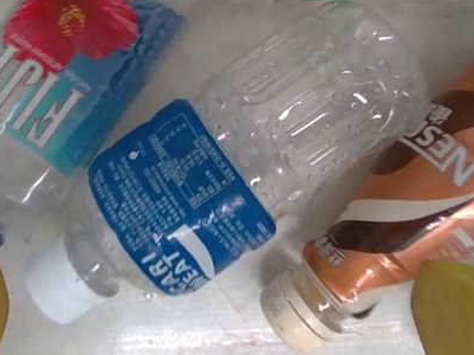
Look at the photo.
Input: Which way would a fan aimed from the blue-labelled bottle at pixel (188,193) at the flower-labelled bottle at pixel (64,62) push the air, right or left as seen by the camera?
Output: left
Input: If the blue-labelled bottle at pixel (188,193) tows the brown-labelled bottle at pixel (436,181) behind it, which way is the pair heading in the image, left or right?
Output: left
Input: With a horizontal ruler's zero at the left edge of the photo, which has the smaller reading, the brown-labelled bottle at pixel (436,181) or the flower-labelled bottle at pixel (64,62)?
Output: the flower-labelled bottle
